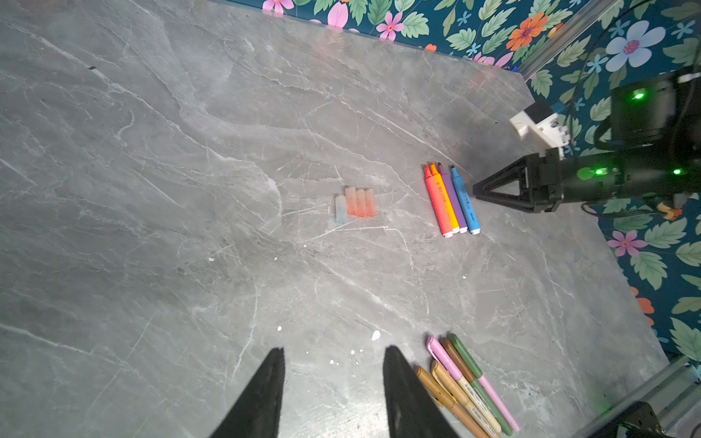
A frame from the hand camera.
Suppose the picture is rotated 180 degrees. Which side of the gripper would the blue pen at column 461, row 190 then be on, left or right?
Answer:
Left.
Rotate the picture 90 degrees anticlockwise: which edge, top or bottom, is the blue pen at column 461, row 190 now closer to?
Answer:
Top.
